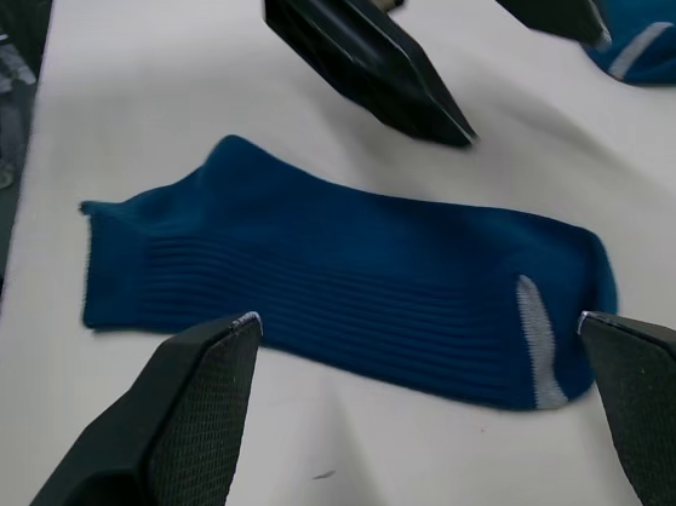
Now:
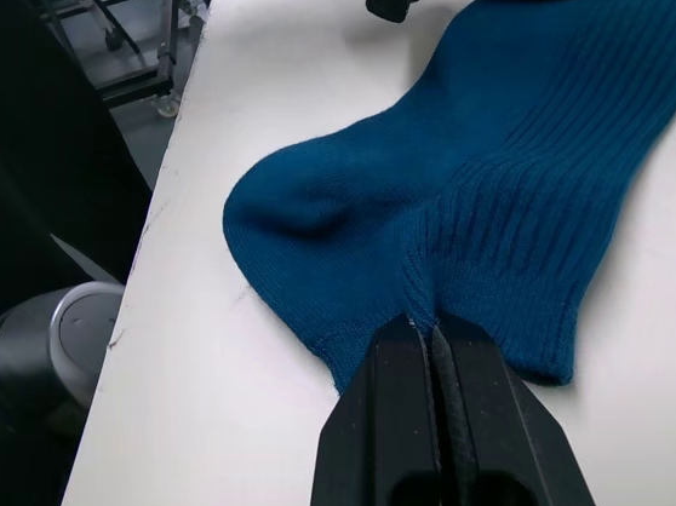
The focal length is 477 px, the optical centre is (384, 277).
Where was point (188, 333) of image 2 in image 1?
[62, 349]
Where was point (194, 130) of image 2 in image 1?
[43, 210]
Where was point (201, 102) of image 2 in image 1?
[46, 188]
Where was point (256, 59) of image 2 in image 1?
[89, 150]
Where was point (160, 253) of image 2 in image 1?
[30, 302]
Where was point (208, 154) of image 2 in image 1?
[59, 227]
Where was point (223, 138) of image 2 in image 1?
[69, 213]
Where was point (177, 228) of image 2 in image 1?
[41, 283]
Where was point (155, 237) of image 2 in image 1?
[24, 293]
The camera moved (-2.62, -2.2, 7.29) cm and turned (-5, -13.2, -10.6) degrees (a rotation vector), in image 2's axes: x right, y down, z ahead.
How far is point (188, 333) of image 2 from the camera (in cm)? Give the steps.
Match in image 1: (62, 349)
Lens distortion: small
Without the rotation = (62, 349) rotated by (5, 13.2, 10.6) degrees = (200, 257)
Parallax in y = 257 - 333 = -76 px
Pixels from centre = 257 - 277 = -20 px
Depth = (focal length · move down - pixels from centre · move ahead) / parallax = (477 · (-2.2) - (-20) · 7.29) / (-76) = (-1049.4 - (-145.8)) / (-76) = -903.6 / (-76) = 11.9 cm
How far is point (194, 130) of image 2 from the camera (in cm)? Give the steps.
Match in image 1: (43, 210)
Lens distortion: small
Without the rotation = (43, 210) rotated by (5, 13.2, 10.6) degrees = (202, 131)
Parallax in x = 202 - 194 = 8 px, too small to triangulate
Depth by eye ≈ 17.2 cm
